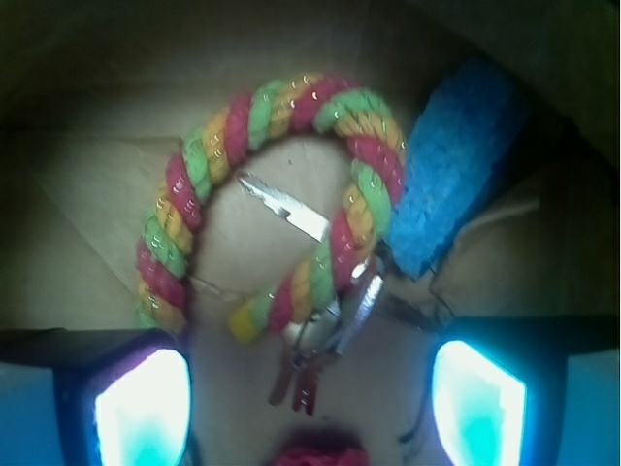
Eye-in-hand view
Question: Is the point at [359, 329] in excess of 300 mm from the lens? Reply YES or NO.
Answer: NO

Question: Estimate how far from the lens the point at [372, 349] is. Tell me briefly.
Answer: Depth: 121 mm.

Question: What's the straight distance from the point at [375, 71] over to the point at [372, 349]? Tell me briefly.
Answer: Looks like 102 mm.

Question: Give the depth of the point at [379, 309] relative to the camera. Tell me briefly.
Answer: About 120 mm.

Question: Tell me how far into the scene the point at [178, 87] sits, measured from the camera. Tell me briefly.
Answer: 118 mm from the camera.

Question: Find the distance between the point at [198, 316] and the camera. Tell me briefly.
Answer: Roughly 124 mm from the viewpoint.

